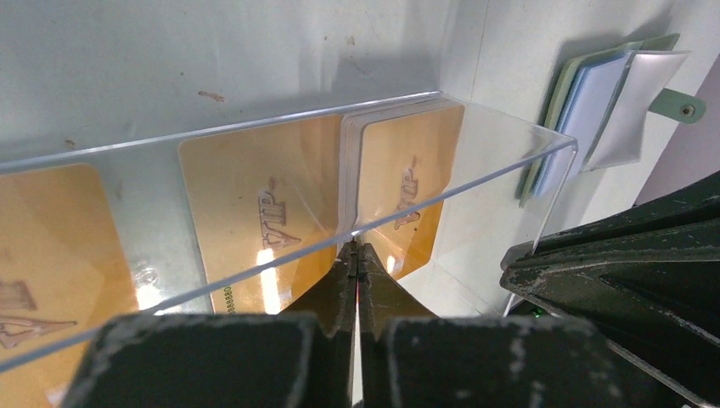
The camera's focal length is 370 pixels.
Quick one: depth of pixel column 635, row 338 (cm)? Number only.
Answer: 13.7
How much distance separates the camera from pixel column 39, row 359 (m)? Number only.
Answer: 0.109
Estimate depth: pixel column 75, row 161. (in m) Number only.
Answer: 0.091
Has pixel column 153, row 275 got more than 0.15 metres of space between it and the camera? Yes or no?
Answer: No
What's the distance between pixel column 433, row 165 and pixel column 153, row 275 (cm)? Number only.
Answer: 11.3
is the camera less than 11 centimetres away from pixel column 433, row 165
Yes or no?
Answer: No
